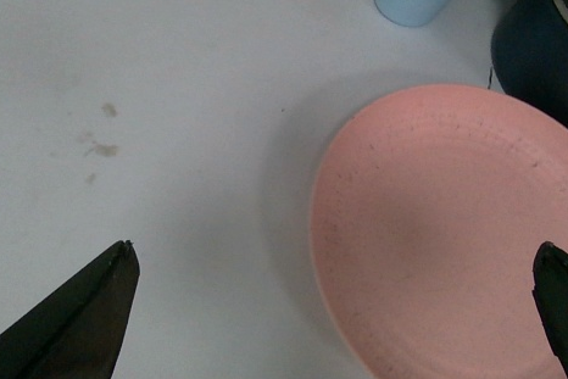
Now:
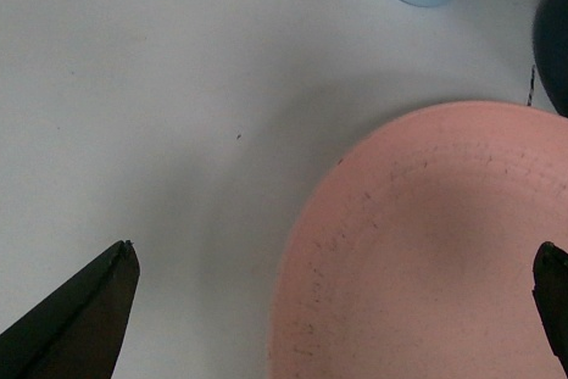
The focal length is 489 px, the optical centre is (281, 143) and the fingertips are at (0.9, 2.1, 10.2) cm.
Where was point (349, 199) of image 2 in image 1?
[359, 148]
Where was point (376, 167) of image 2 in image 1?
[377, 128]
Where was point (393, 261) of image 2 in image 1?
[390, 190]
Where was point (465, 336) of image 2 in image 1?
[440, 239]
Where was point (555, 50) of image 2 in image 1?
[504, 55]
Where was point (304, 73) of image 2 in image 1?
[327, 70]
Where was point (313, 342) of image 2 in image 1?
[337, 236]
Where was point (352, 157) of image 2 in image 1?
[360, 118]
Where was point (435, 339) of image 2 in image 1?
[420, 238]
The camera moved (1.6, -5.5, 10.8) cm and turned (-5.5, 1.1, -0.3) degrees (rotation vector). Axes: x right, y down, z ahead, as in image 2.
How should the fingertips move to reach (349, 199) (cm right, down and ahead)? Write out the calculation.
Match in image 1: (359, 148)
Lens distortion: small
Corrected for the turn = (359, 148) rotated by (5.5, -1.1, 0.3) degrees = (350, 101)
Disparity in y = 101 - 199 = -98 px
Pixels from centre = 101 - 143 = -42 px
Depth = (focal length · move down - pixels from centre · move ahead) / disparity = (489 · (-5.5) - (-42) · 10.8) / (-98) = (-2689.5 - (-453.6)) / (-98) = -2235.9 / (-98) = 22.8 cm
Right of the camera = (x - centre x) · depth / focal length = (349 - 281) · 22.8 / 489 = 3.2 cm
Down from the camera = (y - centre y) · depth / focal length = (199 - 143) · 22.8 / 489 = 2.6 cm
Offset = (right, down, depth) - fingertips = (3.2, 2.6, 22.8) - (0.9, 2.1, 10.2) = (2.3, 0.5, 12.6) cm
Would closing now pinch that exact spot? no
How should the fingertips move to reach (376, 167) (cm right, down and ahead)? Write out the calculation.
Match in image 1: (377, 128)
Lens distortion: small
Corrected for the turn = (377, 128) rotated by (5.5, -1.1, 0.3) degrees = (368, 81)
Disparity in y = 81 - 167 = -86 px
Pixels from centre = 81 - 143 = -62 px
Depth = (focal length · move down - pixels from centre · move ahead) / disparity = (489 · (-5.5) - (-62) · 10.8) / (-86) = (-2689.5 - (-669.6)) / (-86) = -2019.9 / (-86) = 23.5 cm
Right of the camera = (x - centre x) · depth / focal length = (376 - 281) · 23.5 / 489 = 4.6 cm
Down from the camera = (y - centre y) · depth / focal length = (167 - 143) · 23.5 / 489 = 1.2 cm
Offset = (right, down, depth) - fingertips = (4.6, 1.2, 23.5) - (0.9, 2.1, 10.2) = (3.7, -0.9, 13.3) cm
Would closing now pinch that exact spot? no
